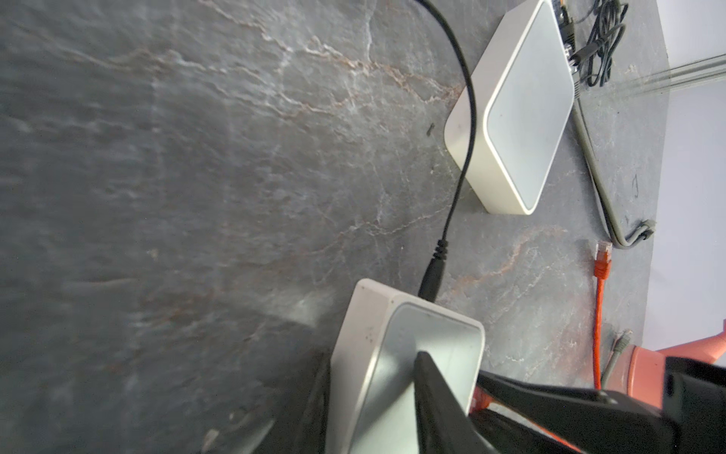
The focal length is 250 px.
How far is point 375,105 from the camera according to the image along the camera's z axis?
4.25 inches

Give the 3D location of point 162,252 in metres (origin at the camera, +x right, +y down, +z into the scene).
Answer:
(-0.056, 0.008, 0.070)

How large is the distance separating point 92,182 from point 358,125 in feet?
0.265

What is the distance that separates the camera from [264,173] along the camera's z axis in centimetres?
8.4

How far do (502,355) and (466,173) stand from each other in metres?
0.129

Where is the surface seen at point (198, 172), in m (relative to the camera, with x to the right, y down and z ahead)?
(-0.049, -0.014, 0.074)

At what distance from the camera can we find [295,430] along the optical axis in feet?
0.199

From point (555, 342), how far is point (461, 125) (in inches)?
9.00

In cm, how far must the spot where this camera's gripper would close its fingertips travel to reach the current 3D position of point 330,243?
4.6

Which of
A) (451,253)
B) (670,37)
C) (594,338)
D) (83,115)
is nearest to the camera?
(83,115)

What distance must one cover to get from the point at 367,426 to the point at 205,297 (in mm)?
64

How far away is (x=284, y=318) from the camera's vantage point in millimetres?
91

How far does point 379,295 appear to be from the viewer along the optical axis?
0.311 ft

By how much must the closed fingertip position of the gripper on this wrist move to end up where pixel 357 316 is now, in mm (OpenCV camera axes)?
(-3, -17, 5)

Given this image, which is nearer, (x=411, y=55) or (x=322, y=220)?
(x=322, y=220)

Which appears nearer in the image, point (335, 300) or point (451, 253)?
point (335, 300)

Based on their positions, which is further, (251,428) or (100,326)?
(251,428)

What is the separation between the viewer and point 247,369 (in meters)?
0.084

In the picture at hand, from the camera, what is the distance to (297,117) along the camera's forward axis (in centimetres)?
8.9

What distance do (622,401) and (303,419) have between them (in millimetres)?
136

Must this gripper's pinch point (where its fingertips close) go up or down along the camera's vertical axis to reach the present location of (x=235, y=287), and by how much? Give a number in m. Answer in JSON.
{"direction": "up", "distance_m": 0.032}

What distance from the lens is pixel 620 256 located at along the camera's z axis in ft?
1.213

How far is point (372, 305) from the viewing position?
0.095 m

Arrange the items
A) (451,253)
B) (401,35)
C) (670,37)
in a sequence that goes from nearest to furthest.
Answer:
(401,35) < (451,253) < (670,37)

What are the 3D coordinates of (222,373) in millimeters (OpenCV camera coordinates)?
(-46, 44, 80)

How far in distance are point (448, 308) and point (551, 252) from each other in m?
0.140

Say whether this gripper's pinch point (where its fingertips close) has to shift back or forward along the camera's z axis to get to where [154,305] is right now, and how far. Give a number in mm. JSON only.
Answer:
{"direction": "back", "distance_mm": 24}
